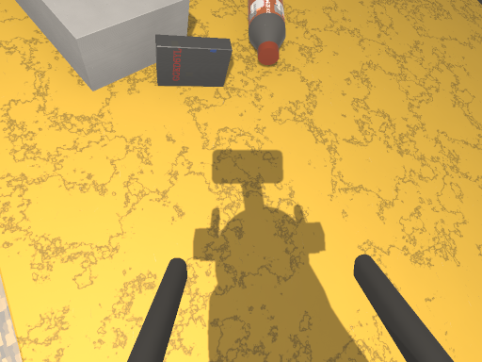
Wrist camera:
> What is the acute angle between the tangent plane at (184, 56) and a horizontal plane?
90°
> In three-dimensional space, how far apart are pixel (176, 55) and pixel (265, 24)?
143 mm
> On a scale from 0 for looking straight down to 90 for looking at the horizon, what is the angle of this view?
28°
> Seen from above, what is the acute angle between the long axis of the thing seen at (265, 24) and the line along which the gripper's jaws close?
89°
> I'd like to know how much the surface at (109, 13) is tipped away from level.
0°
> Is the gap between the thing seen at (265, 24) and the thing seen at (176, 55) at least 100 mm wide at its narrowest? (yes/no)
no
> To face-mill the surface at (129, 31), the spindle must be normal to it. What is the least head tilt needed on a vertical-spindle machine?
90°
